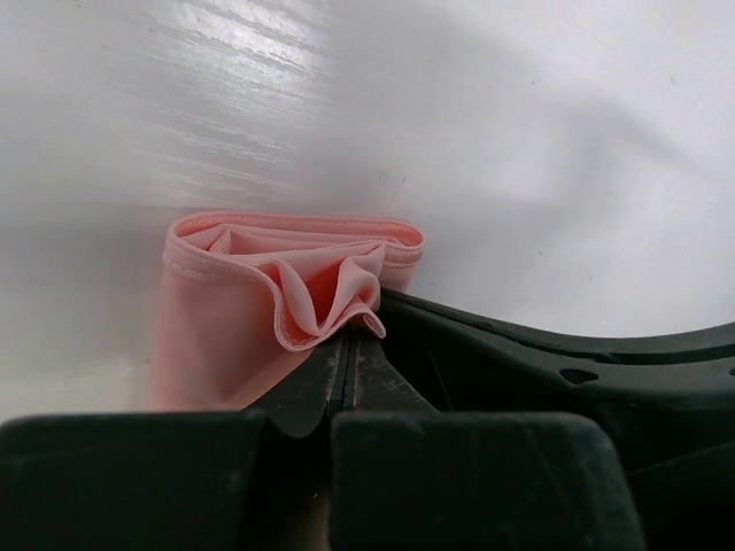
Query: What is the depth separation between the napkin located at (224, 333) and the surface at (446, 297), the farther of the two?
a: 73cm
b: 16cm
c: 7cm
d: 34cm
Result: c
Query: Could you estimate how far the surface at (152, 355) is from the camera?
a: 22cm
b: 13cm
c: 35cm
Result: b
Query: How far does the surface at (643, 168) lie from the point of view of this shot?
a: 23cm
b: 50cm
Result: a
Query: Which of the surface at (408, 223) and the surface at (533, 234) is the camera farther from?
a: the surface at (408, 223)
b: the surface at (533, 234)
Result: b
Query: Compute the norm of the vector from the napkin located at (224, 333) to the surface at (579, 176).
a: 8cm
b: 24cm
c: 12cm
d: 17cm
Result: d
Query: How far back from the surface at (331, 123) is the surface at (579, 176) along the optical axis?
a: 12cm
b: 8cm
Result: b
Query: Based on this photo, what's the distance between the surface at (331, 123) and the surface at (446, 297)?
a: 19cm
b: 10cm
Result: b
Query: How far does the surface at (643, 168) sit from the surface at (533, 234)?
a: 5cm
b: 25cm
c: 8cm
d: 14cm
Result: c
